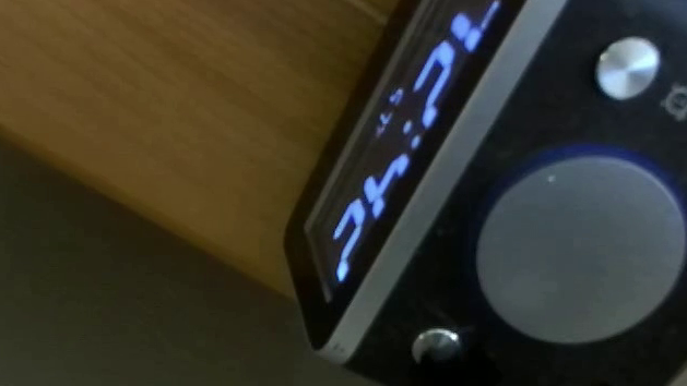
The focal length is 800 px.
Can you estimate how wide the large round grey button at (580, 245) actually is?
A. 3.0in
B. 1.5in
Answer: B. 1.5in
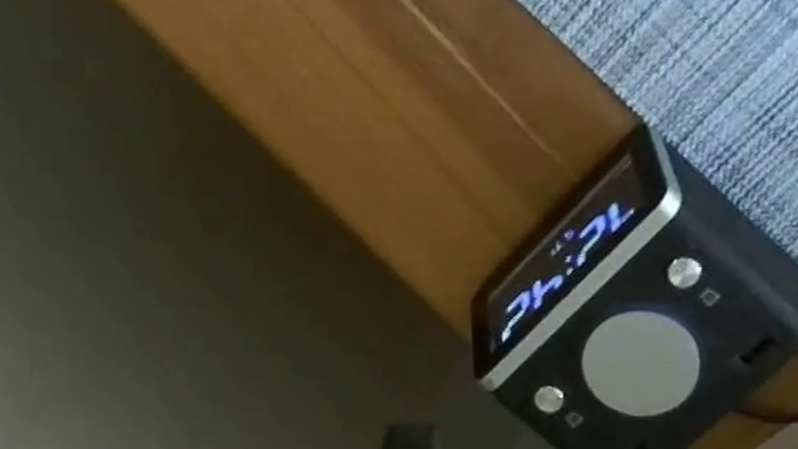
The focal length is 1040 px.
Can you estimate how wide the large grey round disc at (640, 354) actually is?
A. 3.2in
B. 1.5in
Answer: B. 1.5in
